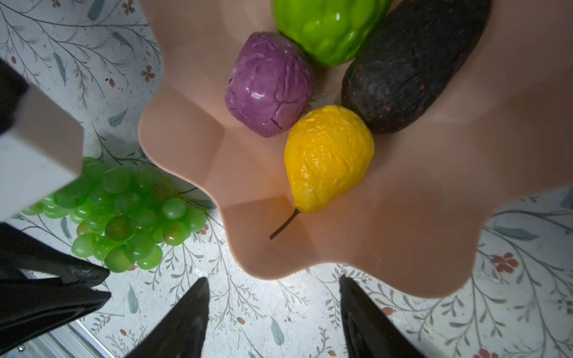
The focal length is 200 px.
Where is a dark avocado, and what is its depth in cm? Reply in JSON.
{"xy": [420, 44], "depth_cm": 10.0}
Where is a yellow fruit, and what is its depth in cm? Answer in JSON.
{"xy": [329, 151], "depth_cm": 10.7}
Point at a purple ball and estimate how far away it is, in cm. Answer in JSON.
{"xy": [271, 81], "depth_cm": 10.8}
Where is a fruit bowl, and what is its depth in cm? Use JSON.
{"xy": [484, 152], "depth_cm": 11.7}
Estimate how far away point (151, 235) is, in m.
0.156
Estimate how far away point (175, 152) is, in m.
0.130
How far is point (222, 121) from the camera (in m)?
0.155
